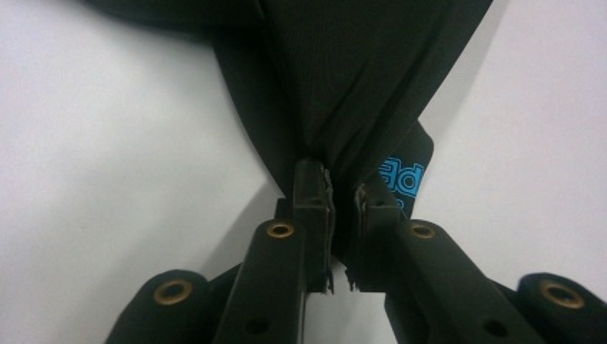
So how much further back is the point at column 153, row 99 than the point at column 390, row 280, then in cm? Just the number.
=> 4.3
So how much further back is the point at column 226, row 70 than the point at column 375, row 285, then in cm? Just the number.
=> 3.1
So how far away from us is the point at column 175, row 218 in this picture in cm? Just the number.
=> 10.5
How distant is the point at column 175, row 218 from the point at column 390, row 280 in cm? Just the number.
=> 7.2
